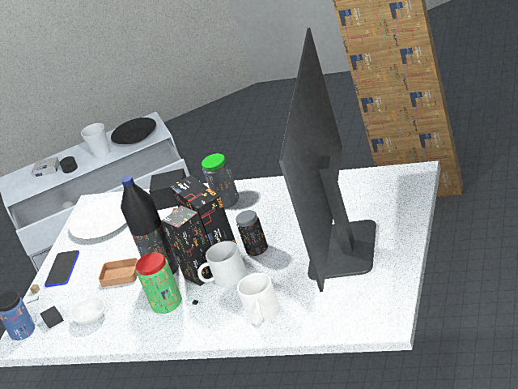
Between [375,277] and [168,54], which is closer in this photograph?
[375,277]

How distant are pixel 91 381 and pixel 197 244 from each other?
52.04 inches

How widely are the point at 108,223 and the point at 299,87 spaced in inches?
36.25

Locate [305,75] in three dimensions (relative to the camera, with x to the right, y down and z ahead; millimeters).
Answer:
(115, -293, 2795)

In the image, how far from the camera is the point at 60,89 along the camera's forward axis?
5.244 m

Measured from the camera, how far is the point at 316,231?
8.751 feet

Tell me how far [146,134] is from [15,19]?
1192mm

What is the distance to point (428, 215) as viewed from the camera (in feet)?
9.798

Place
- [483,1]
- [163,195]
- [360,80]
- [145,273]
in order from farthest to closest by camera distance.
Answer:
1. [483,1]
2. [360,80]
3. [163,195]
4. [145,273]

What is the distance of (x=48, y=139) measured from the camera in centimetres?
534.1

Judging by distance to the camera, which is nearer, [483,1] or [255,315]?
[255,315]

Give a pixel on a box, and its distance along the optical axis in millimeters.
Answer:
[188, 242], 2930 millimeters

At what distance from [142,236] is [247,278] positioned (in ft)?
1.104

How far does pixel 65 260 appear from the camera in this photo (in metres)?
3.260

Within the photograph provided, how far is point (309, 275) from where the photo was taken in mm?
2898

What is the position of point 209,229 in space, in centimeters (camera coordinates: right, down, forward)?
(-13.1, 9.2, 296.9)

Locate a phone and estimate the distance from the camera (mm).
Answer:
(61, 268), 3231 mm

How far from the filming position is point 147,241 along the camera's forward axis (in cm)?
299.8

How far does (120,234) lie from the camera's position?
3.308 metres
